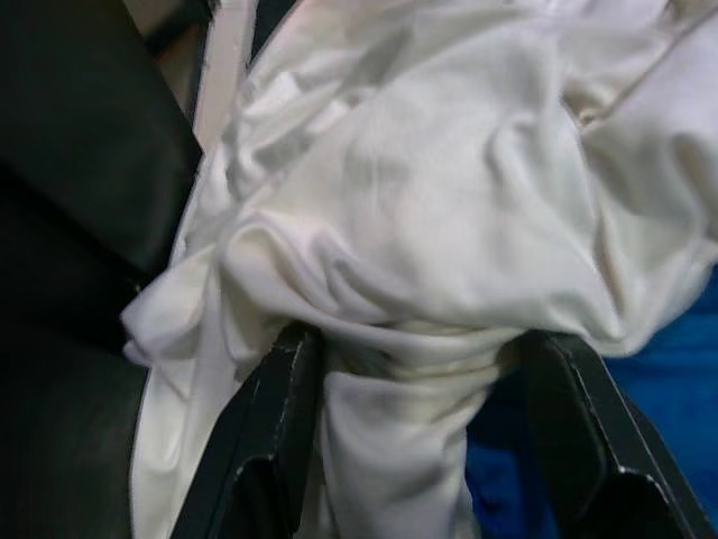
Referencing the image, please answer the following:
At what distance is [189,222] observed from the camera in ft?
0.645

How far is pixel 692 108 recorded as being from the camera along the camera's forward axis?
96 millimetres

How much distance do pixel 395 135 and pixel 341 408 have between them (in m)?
0.061

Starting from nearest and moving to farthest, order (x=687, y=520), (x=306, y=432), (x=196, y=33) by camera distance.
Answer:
(x=687, y=520) < (x=306, y=432) < (x=196, y=33)

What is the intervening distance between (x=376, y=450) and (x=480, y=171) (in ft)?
0.199

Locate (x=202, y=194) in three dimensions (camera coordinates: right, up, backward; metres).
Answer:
(-0.067, 0.032, -0.194)

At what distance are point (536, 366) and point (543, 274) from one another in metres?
0.018

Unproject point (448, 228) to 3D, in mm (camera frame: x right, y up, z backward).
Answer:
(17, 8, -91)

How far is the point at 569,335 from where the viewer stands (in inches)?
3.45

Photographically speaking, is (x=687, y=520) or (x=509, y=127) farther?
(x=509, y=127)

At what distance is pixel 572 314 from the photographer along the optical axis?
8.9cm

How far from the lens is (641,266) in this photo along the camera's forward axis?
100 millimetres

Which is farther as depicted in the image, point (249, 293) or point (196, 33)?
point (196, 33)

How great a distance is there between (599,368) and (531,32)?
0.266 ft

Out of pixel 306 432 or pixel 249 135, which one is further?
pixel 249 135

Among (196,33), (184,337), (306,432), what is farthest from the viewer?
(196,33)

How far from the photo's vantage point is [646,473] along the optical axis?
6.6 cm

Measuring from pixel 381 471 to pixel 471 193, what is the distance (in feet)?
0.190

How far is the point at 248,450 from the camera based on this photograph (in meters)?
0.070

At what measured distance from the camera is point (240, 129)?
19.8 centimetres

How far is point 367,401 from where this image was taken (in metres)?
0.092

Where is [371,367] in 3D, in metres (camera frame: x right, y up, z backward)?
(0.002, -0.020, -0.094)

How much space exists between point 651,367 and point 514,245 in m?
0.060
